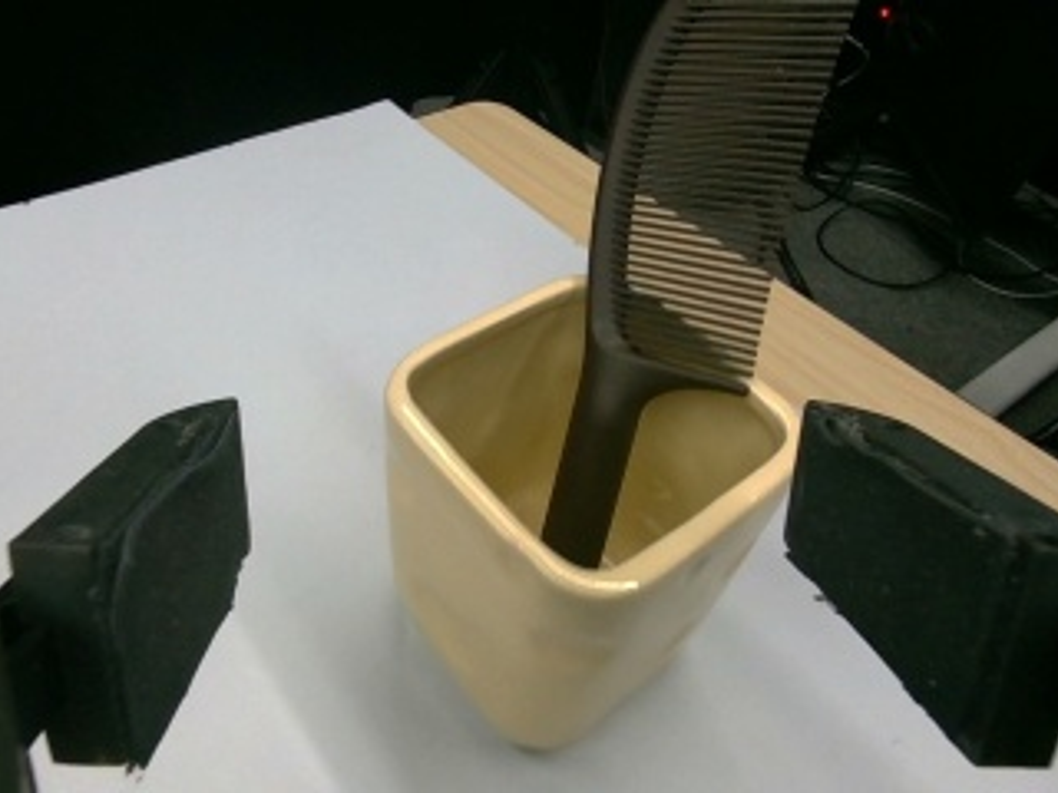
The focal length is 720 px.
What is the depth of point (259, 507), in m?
0.28
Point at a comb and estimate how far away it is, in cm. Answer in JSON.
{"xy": [735, 61], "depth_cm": 15.4}
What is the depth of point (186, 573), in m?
0.07
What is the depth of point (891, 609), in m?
0.08
